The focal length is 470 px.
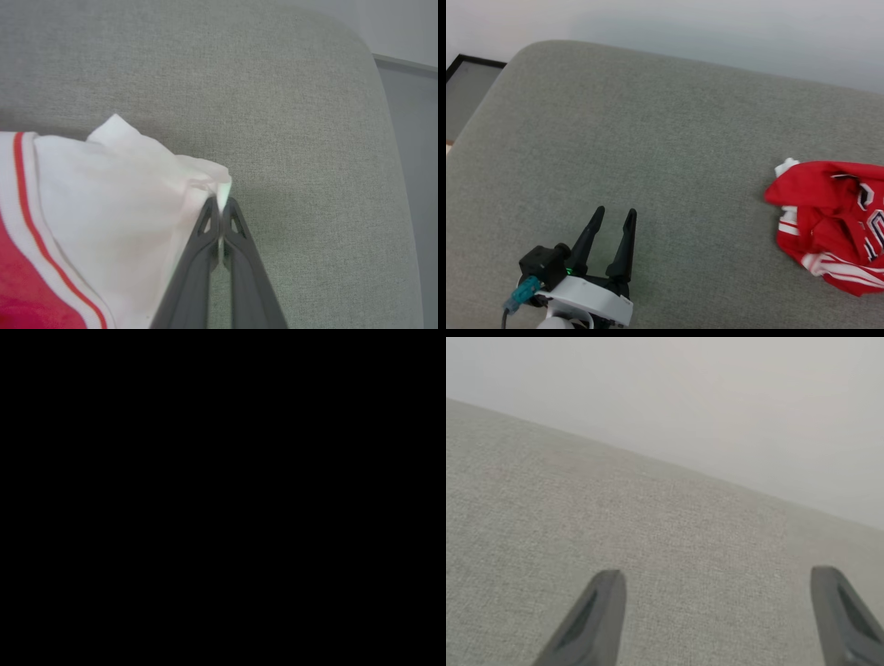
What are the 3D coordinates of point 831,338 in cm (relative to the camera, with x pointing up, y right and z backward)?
(19.9, 20.1, -55.2)

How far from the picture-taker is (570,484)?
36.5 centimetres

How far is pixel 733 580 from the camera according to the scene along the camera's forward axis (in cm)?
30.1

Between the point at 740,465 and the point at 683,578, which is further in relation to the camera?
the point at 740,465

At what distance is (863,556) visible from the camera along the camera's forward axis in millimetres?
362

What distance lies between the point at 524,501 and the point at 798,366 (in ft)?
1.29

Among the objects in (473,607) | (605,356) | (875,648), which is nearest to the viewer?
(875,648)

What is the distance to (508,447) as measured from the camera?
400 mm

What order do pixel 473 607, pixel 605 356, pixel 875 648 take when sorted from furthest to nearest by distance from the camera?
pixel 605 356, pixel 473 607, pixel 875 648

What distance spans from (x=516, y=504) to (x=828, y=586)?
0.898 feet

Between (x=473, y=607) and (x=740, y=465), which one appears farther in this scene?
(x=740, y=465)

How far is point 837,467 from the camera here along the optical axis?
64.1 cm

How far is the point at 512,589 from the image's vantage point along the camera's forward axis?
26.2 centimetres

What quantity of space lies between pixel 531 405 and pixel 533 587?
41.8cm

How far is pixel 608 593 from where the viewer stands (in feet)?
0.31

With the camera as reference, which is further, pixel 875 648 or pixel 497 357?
pixel 497 357

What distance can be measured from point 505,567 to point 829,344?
46.4cm

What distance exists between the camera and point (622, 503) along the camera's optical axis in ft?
1.17

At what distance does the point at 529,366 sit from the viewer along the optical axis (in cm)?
60.7

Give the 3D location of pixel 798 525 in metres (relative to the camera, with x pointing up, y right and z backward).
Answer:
(-0.020, 0.110, -0.384)

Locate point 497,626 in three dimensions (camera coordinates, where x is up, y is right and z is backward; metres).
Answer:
(-0.062, -0.082, -0.241)

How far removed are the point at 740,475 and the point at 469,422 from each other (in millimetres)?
358

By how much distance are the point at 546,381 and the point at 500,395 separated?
6.5 centimetres
